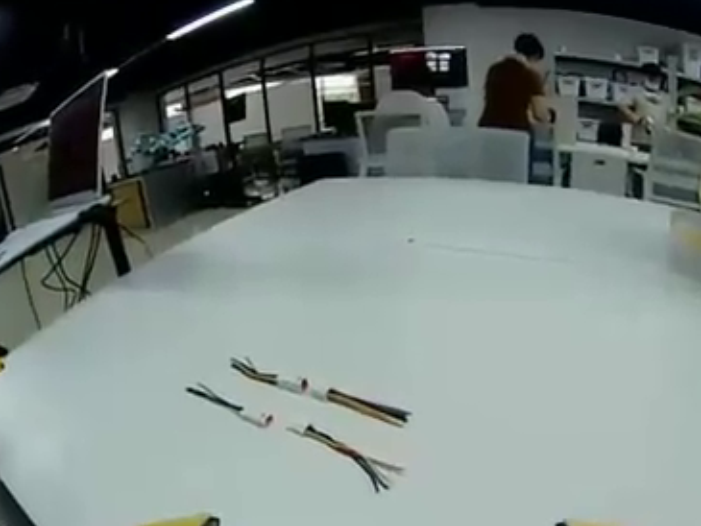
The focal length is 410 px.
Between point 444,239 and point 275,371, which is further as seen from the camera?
point 444,239

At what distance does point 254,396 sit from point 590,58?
19.255ft

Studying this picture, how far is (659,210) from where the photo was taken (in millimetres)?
820

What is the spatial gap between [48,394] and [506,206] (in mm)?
858

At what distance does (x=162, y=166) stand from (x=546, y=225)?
5.49m

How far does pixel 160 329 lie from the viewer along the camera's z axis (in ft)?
1.51

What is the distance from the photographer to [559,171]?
8.794 ft

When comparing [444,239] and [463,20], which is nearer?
[444,239]

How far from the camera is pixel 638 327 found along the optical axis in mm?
344

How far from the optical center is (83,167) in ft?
2.17

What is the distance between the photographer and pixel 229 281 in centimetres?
57.7

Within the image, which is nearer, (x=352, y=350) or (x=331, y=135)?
(x=352, y=350)

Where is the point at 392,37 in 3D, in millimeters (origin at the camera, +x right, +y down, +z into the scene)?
(528, -3293, 5198)

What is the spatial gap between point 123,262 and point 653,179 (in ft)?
9.70

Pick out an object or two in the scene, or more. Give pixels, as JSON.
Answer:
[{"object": "cables", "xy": [329, 440]}]

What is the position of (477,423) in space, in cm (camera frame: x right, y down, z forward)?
(8.9, 11.0, 25.8)

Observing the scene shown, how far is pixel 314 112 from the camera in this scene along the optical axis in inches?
219.91

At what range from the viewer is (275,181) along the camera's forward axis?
18.251ft
